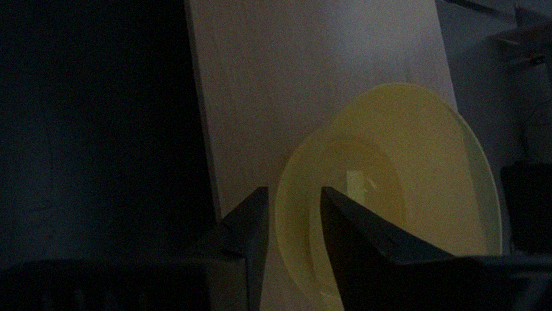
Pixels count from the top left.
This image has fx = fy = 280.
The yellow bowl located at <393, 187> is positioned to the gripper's right.
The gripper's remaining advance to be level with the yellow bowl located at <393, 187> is 59 millimetres.
